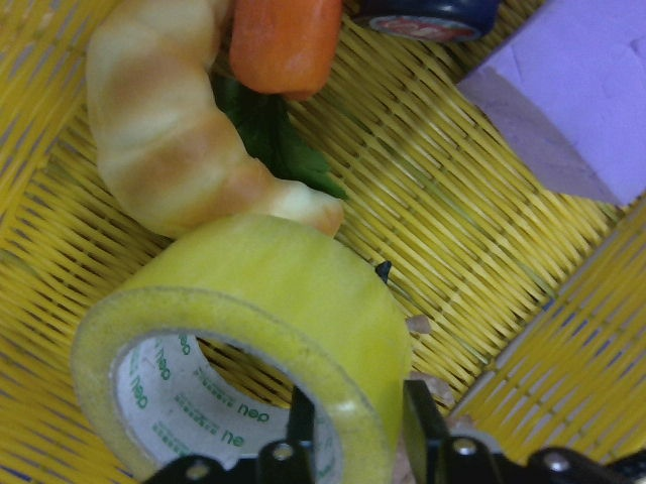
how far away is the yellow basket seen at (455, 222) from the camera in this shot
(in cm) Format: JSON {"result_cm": 20.6}
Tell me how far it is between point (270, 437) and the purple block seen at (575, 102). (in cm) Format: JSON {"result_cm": 16.7}
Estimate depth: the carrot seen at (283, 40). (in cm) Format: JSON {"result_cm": 15.6}
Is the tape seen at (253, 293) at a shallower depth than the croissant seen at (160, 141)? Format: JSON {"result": true}
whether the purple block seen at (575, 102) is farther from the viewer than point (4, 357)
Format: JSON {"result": false}
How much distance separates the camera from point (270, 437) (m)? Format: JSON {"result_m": 0.193}
